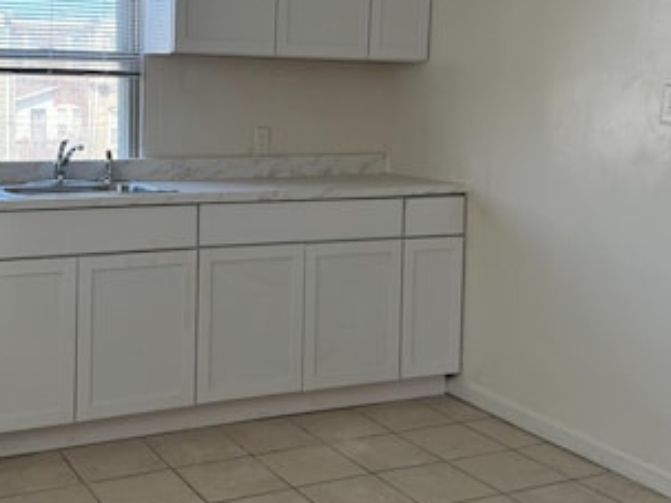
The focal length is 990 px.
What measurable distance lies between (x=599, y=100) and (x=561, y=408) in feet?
3.61

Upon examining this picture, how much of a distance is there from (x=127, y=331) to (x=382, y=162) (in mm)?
1581

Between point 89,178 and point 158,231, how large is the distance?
55cm

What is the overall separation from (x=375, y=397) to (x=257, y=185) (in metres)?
0.97

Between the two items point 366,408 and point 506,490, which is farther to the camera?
point 366,408

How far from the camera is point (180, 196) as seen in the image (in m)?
3.43

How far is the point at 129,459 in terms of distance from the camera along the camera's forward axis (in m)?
3.34

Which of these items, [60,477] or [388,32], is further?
[388,32]

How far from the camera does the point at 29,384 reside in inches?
127

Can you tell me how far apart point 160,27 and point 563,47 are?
1478 millimetres

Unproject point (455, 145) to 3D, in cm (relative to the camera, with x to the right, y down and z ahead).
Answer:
(49, -44, 410)

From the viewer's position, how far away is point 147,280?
341 cm

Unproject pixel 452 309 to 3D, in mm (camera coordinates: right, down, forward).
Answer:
(467, 226, 4083)

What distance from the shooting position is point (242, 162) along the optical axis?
4.11 metres

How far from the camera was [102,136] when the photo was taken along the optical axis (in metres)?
3.86

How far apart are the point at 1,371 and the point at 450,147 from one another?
2.00 metres

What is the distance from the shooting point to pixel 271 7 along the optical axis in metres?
3.79

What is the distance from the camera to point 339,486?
3.22 meters

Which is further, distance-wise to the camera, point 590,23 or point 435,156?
point 435,156

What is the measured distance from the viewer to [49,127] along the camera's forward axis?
12.2 ft

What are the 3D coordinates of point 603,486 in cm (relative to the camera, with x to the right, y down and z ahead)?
(85, 74, 334)
